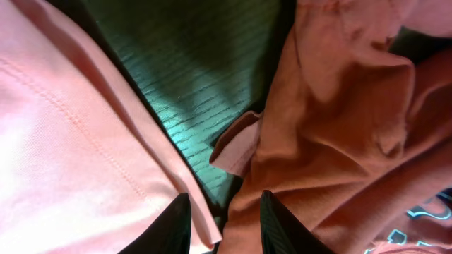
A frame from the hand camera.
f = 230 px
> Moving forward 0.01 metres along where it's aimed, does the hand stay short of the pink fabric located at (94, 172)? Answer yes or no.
Yes.
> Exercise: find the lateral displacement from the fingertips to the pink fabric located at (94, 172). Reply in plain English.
Roughly 0.065 metres to the left for the pink fabric located at (94, 172).
